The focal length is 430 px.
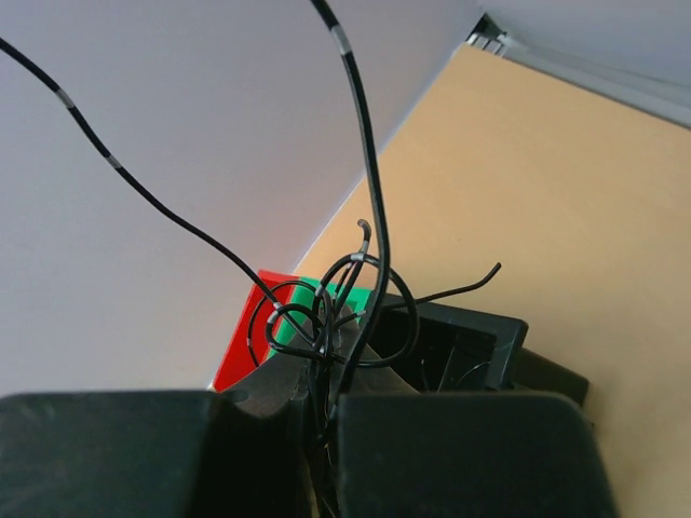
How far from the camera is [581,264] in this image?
251 millimetres

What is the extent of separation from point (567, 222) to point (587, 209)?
14 millimetres

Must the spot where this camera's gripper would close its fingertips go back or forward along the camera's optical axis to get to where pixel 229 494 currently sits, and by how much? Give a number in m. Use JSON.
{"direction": "back", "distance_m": 0.113}

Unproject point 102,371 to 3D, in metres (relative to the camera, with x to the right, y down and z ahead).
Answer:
(-0.386, 0.173, 0.664)

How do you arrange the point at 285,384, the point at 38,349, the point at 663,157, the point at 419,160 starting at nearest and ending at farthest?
the point at 285,384 < the point at 663,157 < the point at 419,160 < the point at 38,349

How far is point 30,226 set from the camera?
510 mm

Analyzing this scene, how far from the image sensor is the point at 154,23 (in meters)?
0.420

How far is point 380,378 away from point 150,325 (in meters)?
0.628

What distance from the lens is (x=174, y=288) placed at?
0.605 meters

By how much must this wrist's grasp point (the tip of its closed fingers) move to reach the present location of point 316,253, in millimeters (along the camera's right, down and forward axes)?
(-37, -31, 433)

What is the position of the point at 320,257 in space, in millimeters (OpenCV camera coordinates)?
(-36, -6, 565)

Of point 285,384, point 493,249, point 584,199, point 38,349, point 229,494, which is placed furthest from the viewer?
point 38,349

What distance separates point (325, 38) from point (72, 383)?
632mm

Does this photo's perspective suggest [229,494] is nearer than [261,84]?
Yes

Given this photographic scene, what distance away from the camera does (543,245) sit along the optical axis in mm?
280

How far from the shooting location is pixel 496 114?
37.7 centimetres

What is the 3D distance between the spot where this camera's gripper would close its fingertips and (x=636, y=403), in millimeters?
157

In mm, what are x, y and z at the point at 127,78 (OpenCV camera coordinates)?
(-230, -192, 442)

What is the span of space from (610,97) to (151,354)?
668 mm

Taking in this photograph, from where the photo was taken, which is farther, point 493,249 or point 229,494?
point 493,249

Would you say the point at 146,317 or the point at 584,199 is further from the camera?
the point at 146,317

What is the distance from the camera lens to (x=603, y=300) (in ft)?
0.759

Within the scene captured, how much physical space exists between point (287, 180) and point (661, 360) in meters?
0.441

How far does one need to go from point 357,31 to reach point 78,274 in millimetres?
466

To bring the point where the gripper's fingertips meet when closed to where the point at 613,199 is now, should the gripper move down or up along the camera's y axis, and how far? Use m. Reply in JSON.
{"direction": "up", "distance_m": 0.056}

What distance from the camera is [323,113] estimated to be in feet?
1.658

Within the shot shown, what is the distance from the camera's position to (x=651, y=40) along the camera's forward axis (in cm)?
24.4
